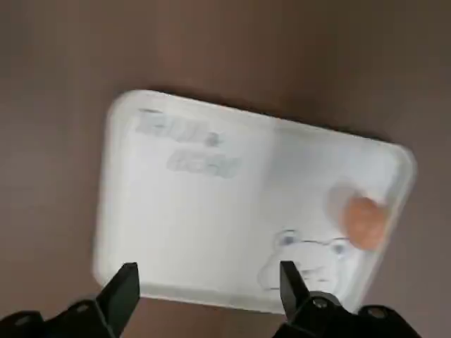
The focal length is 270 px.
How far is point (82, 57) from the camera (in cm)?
24.6
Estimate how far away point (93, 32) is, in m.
0.241
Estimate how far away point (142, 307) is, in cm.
32.2
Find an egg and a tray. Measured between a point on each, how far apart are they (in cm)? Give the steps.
Egg: at (363, 220), depth ≈ 27.7 cm
Tray: at (212, 204), depth ≈ 29.0 cm
Gap in the image plane ≈ 15.5 cm
Depth gap = 29.0 − 27.7 = 1.3 cm
Total distance = √(gap in the image plane² + depth gap²) = √(15.5² + 1.3²) = 15.6 cm
